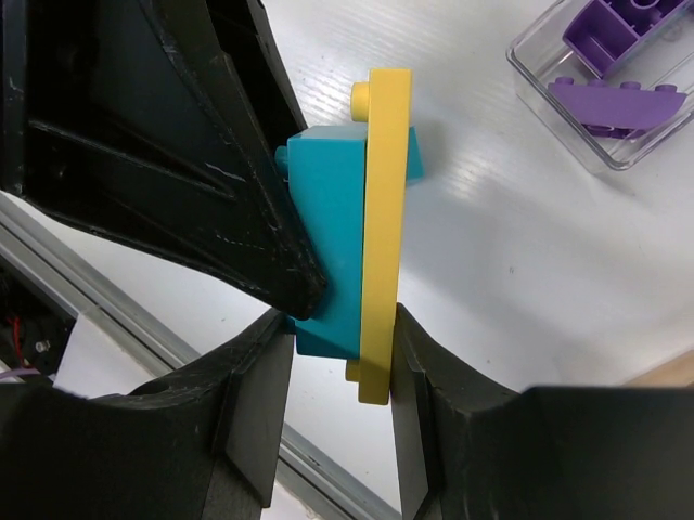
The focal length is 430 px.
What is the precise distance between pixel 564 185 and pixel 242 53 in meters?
0.205

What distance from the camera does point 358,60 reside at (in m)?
0.292

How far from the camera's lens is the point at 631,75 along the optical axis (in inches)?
9.39

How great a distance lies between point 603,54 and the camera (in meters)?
0.224

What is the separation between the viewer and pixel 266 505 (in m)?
0.105

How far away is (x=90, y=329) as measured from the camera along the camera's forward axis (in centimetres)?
39.5

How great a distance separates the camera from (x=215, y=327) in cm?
35.5

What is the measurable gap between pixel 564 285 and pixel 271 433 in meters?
0.215

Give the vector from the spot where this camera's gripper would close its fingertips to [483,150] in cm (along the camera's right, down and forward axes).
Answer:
(8.6, -8.7, 12.1)

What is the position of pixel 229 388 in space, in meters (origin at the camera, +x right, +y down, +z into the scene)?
(-0.023, 0.024, 0.077)

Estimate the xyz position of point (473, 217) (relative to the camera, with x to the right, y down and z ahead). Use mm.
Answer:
(75, -26, 275)

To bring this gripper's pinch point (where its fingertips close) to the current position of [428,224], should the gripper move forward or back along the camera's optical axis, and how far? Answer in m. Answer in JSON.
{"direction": "forward", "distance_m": 0.137}

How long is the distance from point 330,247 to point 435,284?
0.181 metres

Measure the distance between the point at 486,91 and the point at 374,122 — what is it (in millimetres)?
191

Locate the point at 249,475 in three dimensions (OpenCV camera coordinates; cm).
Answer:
(-2.2, 4.5, 8.7)

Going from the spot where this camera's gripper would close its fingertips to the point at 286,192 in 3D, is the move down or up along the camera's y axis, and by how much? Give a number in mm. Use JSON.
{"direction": "up", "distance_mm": 36}

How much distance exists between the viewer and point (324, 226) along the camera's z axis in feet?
0.382

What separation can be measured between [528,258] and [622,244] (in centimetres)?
5.3

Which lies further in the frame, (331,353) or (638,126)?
(638,126)

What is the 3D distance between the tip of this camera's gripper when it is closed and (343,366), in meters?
0.179

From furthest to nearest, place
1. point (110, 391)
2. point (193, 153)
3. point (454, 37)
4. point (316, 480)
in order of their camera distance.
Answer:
1. point (110, 391)
2. point (316, 480)
3. point (454, 37)
4. point (193, 153)

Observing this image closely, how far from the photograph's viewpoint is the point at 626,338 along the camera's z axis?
251 millimetres

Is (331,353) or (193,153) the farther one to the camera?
(331,353)

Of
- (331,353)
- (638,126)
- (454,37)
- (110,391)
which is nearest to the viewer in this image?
(331,353)

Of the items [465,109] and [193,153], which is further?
[465,109]

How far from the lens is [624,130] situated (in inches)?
8.95

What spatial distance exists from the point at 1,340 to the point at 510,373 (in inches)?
19.53
